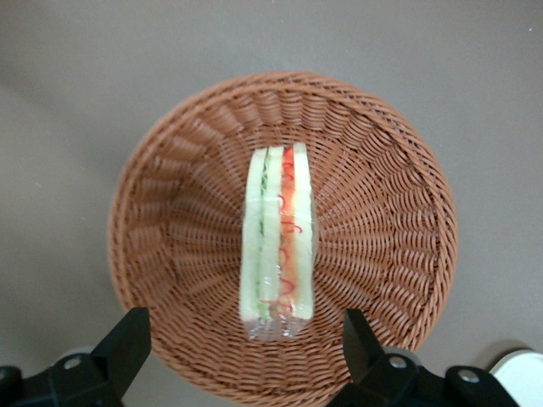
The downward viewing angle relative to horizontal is 82°.
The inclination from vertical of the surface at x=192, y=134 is 28°.
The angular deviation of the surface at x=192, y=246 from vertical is 86°.
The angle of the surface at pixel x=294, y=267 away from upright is 56°.
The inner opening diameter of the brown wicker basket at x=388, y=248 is 27.0 cm.
